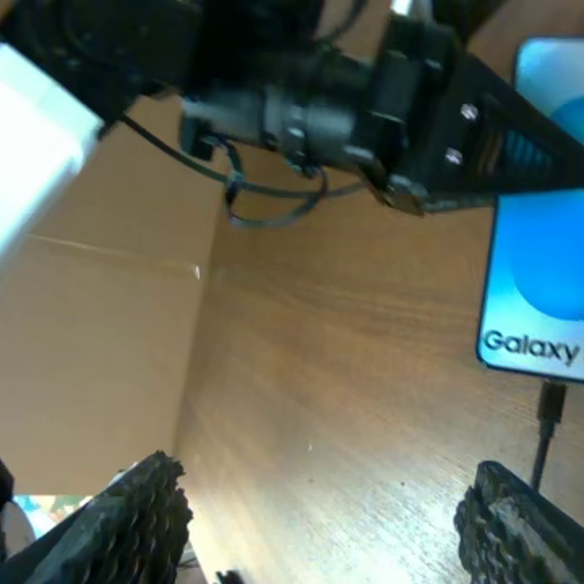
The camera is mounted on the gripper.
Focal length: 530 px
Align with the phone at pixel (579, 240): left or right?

Pretty sure it's right.

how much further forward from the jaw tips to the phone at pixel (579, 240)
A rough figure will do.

The phone at pixel (579, 240): 6in.

